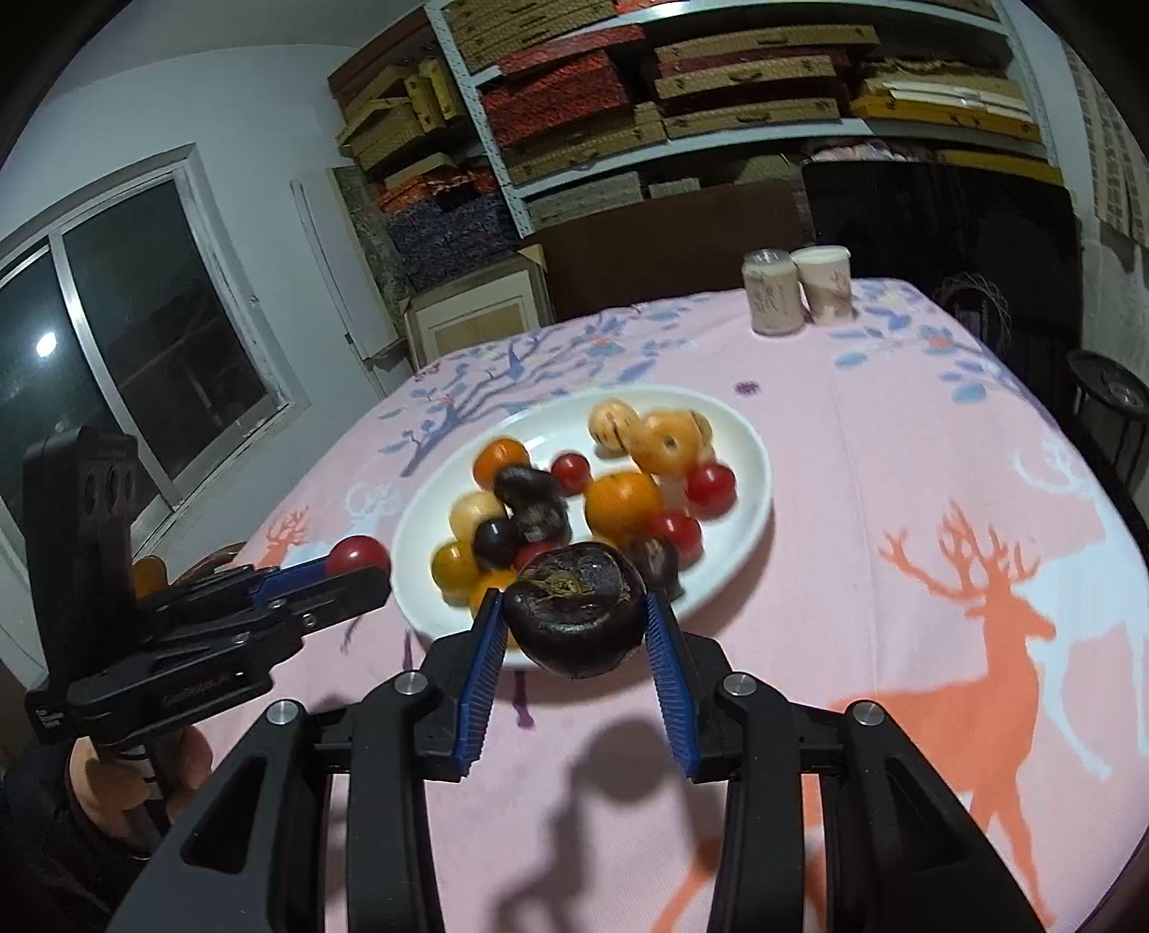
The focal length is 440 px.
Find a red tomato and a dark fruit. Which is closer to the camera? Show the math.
Red tomato: at (712, 490), depth ≈ 24.9 cm
Dark fruit: at (572, 610), depth ≈ 11.1 cm
Compare the depths: 11.1 < 24.9
Closer to the camera: dark fruit
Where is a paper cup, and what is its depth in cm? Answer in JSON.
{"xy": [824, 267], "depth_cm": 38.5}
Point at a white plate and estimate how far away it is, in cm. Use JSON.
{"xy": [552, 429], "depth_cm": 38.6}
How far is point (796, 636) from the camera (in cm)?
18.6
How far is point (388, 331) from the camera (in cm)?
161.9
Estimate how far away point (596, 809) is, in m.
0.153
